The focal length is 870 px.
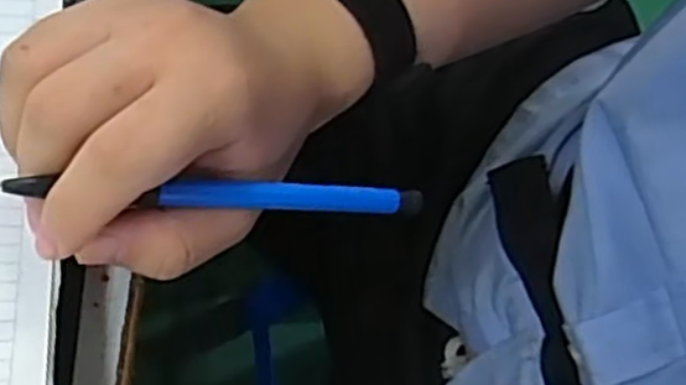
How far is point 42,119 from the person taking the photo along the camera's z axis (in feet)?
0.783

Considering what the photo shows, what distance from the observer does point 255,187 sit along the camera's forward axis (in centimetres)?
27.5

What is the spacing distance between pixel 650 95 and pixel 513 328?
0.541 feet

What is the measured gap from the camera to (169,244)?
0.852 ft

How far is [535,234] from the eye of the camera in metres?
0.466

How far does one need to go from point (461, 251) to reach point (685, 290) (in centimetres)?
20.3

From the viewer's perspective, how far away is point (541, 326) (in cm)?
44.9

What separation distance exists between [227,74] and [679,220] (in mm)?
176

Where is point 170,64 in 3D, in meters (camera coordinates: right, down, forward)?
(-0.050, -0.037, 0.248)

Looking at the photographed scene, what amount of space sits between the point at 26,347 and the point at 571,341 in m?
0.234

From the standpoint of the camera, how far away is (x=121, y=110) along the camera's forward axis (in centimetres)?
24.2

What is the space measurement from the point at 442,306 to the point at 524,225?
8.0 cm

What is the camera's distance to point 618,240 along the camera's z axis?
0.376m

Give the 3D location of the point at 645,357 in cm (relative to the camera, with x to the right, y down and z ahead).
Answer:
(12.0, 6.6, 37.3)

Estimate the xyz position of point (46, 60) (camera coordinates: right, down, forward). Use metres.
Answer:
(-0.086, -0.038, 0.244)

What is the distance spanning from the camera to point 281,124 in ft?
0.941

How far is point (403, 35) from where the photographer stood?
0.348m

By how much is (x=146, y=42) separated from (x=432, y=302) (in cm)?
31.9
